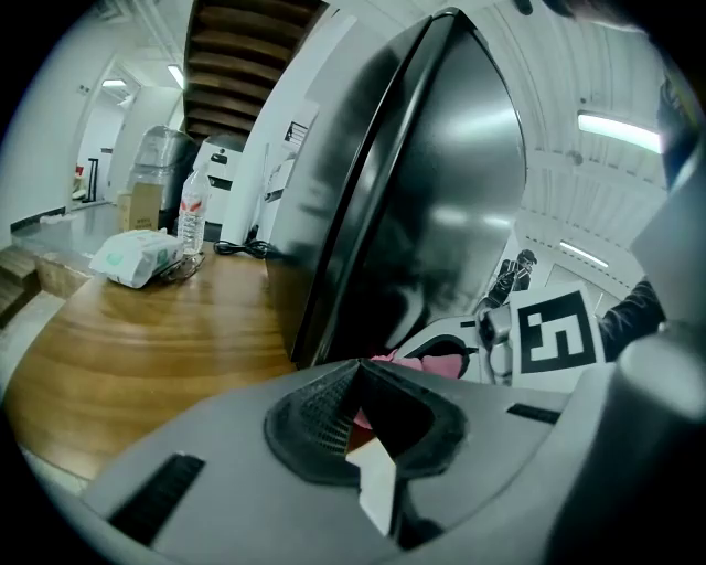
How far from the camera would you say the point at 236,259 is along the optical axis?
16.85 inches

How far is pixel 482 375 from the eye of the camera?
0.370 ft

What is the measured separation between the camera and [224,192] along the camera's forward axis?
4.127ft

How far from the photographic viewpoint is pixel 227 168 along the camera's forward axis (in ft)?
3.88

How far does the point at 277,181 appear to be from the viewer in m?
1.23

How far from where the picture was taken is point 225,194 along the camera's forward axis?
4.170ft

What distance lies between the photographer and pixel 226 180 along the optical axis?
4.009 feet

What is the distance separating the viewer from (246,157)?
774mm
